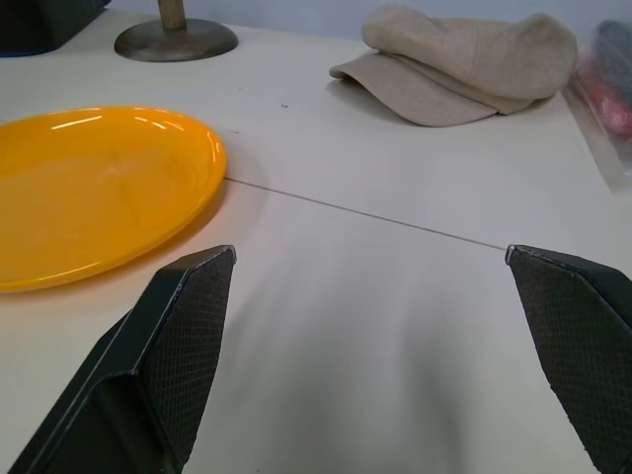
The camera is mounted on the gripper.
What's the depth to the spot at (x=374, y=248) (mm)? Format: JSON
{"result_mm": 238}

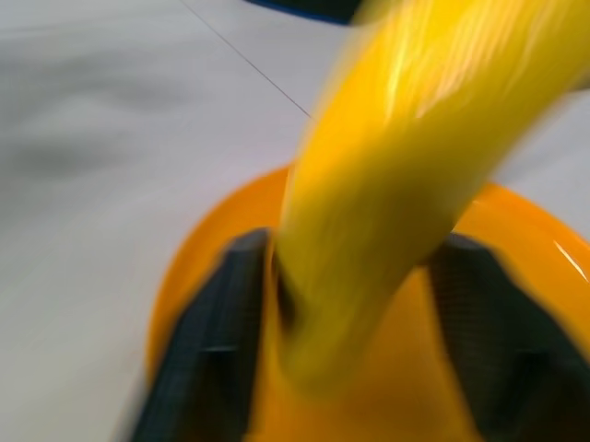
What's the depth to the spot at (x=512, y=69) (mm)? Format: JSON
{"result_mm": 59}

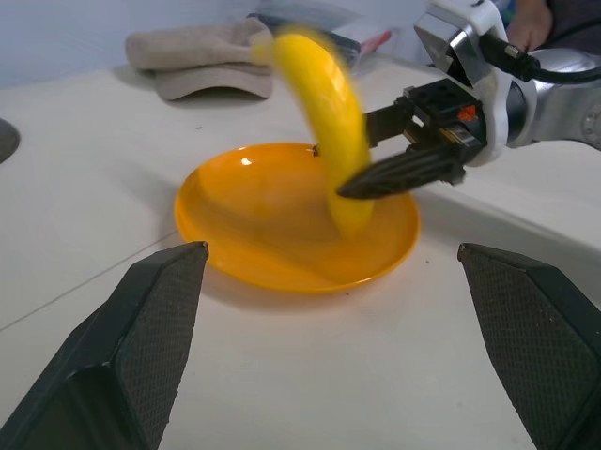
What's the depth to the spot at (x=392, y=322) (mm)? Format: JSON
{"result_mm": 236}

